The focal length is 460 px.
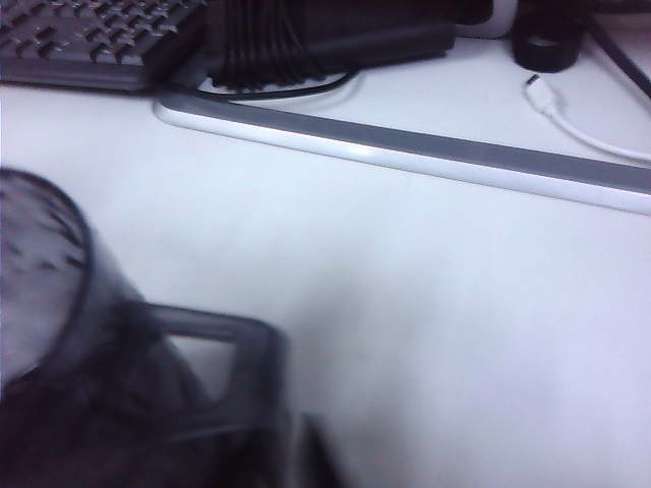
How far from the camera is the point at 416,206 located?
0.205 meters

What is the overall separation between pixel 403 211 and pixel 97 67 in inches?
8.10

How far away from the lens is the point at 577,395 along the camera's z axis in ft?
0.475

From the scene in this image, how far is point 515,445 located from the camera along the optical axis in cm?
13.8

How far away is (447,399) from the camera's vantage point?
14.9 centimetres

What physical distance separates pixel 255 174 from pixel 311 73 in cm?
8.1

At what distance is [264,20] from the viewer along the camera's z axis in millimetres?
271

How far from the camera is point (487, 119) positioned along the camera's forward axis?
0.238 meters

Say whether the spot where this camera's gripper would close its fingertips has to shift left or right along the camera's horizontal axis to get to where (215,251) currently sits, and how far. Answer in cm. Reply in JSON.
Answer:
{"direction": "left", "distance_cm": 4.2}

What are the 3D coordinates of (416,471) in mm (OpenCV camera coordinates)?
(25, 67, 136)

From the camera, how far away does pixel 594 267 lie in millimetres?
174

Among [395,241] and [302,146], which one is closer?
[395,241]

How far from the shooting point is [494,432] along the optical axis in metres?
0.141

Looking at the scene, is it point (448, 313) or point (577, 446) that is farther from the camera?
point (448, 313)

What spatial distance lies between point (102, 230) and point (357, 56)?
16.9 cm

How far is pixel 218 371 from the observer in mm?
165

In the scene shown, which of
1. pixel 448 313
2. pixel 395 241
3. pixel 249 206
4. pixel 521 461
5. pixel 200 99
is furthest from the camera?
pixel 200 99

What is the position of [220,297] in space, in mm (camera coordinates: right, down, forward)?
(-45, 22, 187)

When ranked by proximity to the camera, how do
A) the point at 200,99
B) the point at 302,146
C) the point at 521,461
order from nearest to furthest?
the point at 521,461 → the point at 302,146 → the point at 200,99

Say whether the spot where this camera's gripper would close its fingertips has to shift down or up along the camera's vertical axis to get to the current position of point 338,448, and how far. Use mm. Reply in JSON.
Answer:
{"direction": "down", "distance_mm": 26}

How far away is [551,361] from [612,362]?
0.019 m

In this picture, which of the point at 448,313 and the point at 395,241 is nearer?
the point at 448,313

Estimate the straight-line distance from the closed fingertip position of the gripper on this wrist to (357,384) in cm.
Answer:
6.3

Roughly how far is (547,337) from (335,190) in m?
0.110

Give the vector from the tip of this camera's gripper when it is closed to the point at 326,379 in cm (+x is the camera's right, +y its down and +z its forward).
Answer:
(0.7, 1.0, 6.2)

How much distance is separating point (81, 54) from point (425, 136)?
0.214m

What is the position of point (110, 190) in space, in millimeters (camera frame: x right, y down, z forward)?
(-114, -27, 239)
